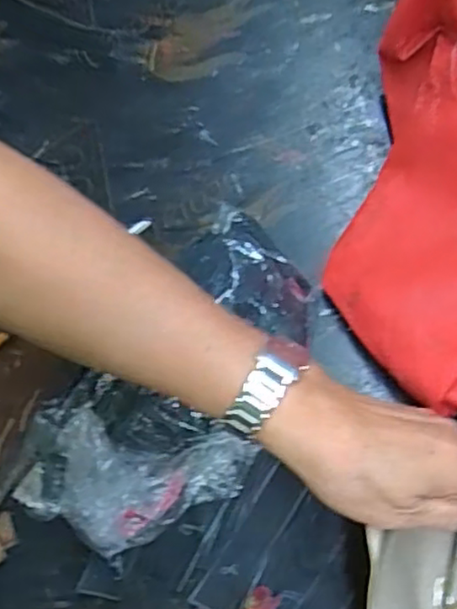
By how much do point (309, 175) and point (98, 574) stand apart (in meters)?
0.313

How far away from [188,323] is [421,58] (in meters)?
0.251

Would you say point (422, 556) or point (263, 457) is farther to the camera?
point (263, 457)

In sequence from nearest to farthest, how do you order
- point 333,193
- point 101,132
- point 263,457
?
point 263,457 < point 333,193 < point 101,132

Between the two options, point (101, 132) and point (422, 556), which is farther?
point (101, 132)

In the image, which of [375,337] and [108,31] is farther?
[108,31]

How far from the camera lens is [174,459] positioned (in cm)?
42.4

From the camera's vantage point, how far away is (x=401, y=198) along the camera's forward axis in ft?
1.464

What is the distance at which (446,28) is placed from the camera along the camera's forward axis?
1.371 feet

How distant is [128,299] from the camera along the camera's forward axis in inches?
12.63

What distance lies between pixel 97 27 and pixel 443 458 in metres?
0.436

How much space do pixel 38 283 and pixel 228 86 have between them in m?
0.276

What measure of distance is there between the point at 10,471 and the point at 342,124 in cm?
33.7

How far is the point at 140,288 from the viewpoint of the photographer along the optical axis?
1.061 feet

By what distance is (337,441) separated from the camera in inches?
11.96

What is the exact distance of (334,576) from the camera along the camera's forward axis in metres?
0.401

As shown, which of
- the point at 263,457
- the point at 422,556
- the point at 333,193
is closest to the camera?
the point at 422,556

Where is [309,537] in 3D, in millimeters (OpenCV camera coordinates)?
(53, 153, 411)

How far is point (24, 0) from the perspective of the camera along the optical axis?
0.589m

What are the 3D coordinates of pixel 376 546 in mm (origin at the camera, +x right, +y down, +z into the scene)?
(76, 126, 320)

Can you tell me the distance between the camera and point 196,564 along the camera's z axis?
0.417m

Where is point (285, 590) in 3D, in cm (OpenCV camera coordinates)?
(3.7, 18.3, 40.1)

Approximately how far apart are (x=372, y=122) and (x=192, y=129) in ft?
0.441
